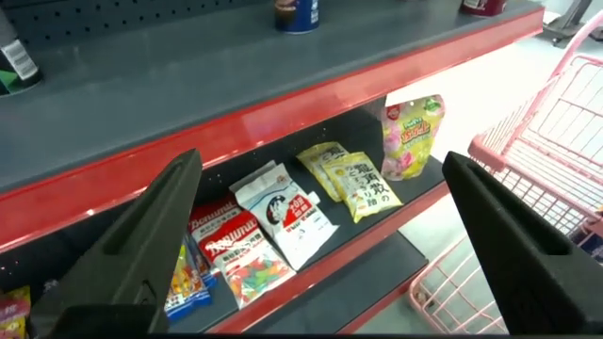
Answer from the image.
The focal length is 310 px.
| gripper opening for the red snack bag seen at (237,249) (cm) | 10.3 |
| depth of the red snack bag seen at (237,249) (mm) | 616 |
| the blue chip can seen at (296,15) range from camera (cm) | 42.8 |
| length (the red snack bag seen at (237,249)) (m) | 0.161 |
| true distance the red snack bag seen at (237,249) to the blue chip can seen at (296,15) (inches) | 16.9 |
